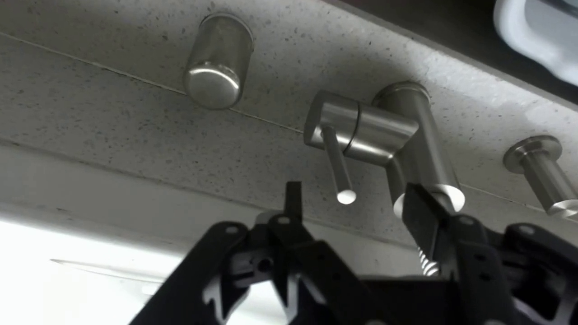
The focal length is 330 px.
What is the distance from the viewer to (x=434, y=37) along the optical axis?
0.29 m

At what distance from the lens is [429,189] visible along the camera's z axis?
22.8 cm

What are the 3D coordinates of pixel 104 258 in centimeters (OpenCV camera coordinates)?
(-11.1, 5.7, 19.8)

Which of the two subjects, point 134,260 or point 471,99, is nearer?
point 134,260

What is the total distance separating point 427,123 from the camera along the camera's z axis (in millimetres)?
265

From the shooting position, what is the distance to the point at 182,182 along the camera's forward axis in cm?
25.1

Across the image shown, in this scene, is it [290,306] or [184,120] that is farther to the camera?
[184,120]

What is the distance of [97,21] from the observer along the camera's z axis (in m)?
0.27

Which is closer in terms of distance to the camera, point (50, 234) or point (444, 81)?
point (50, 234)

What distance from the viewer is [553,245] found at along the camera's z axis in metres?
0.11

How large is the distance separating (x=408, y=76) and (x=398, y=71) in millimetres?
10

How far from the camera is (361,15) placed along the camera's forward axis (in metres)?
0.26

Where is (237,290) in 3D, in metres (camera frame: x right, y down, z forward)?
(-0.019, 0.044, 0.116)

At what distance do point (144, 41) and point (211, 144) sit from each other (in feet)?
0.33

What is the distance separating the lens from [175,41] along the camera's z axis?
0.28 meters

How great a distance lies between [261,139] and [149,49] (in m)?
0.12

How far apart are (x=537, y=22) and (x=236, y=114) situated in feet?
0.93

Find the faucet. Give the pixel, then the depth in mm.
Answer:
(423, 140), 252 mm
